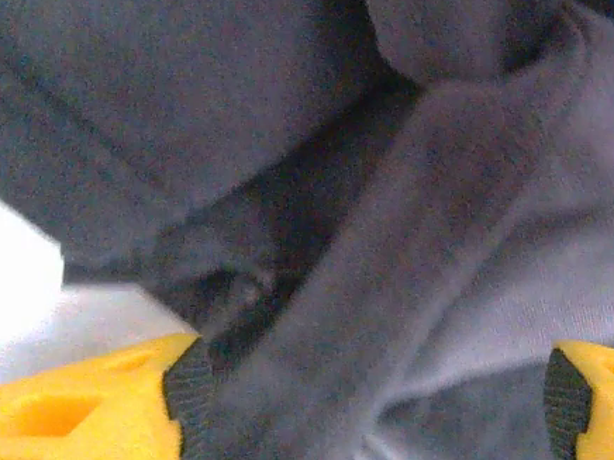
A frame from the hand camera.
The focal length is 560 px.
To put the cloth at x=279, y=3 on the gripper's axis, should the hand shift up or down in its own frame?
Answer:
up
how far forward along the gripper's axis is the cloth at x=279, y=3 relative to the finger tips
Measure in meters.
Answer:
0.066
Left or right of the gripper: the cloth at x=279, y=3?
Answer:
left
